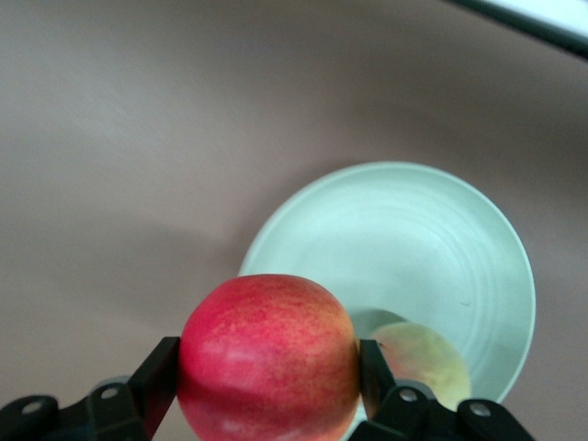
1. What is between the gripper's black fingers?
A round red fruit is between the gripper's fingers.
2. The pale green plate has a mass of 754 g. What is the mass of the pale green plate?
The pale green plate has a mass of 754 g.
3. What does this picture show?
A black gripper is at a round red fruit, with a pale green plate and a yellow-green fruit behind it on a plain brownish-grey surface.
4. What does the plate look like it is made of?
The plate looks like it is made of smooth plastic or glazed ceramic.
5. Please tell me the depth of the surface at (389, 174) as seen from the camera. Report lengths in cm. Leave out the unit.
25.5
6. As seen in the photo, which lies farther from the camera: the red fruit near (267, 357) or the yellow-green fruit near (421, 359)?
yellow-green fruit
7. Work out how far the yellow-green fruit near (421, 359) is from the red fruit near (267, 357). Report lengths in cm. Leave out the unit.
14.3
